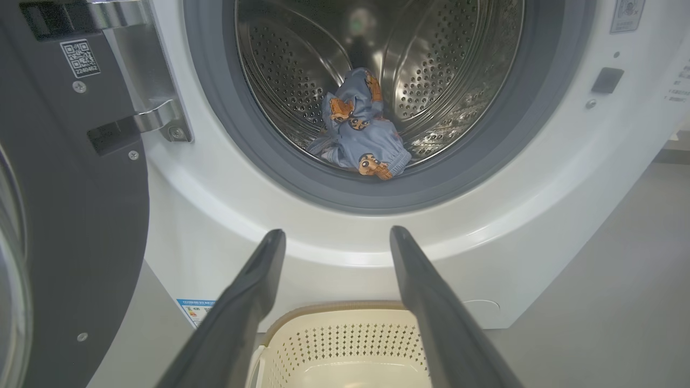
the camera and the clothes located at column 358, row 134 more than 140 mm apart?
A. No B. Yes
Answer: B. Yes
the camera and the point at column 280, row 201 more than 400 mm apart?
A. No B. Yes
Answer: A. No
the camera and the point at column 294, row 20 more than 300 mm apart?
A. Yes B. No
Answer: A. Yes
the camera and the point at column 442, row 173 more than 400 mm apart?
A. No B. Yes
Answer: A. No
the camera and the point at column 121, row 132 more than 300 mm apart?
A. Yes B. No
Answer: B. No
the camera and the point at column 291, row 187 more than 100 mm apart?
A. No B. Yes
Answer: B. Yes
